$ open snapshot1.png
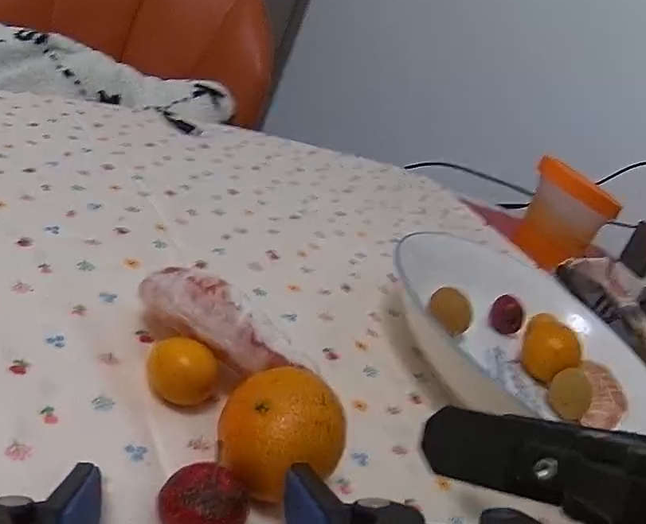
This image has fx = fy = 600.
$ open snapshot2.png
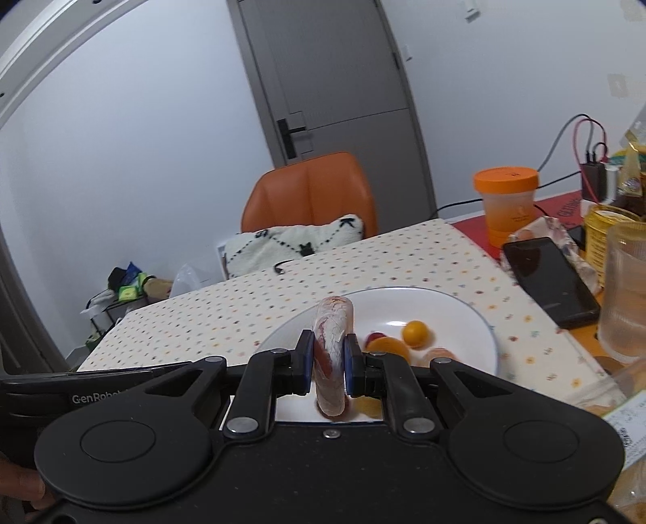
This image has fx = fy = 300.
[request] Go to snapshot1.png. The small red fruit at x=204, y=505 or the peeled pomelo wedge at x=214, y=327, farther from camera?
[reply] the peeled pomelo wedge
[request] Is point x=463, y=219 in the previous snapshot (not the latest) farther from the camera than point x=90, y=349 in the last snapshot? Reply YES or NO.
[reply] NO
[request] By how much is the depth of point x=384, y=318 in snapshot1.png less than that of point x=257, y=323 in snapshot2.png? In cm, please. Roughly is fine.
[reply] 6 cm
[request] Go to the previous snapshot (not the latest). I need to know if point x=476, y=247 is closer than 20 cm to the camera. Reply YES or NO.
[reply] NO
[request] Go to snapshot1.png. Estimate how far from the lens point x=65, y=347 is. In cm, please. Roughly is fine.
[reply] roughly 20 cm
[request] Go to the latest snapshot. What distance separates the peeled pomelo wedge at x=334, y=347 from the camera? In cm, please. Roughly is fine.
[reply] roughly 13 cm
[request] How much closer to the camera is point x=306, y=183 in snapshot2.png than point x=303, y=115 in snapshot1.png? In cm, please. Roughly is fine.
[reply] 78 cm
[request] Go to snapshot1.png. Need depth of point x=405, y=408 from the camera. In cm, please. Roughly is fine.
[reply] roughly 26 cm
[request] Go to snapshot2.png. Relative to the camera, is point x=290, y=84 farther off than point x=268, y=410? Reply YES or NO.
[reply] YES
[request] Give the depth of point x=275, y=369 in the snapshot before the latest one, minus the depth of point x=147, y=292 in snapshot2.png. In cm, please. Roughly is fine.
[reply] -141 cm
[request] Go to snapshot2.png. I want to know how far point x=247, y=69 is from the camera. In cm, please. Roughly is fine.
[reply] roughly 139 cm
